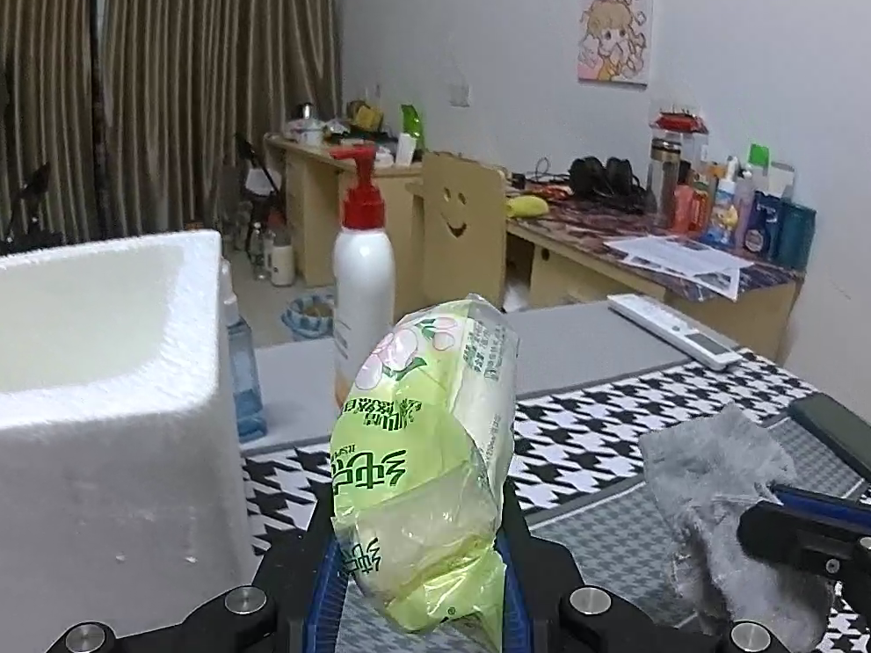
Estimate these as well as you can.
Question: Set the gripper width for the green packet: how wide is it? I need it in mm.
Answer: about 36 mm

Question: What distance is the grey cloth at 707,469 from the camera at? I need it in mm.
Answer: about 171 mm

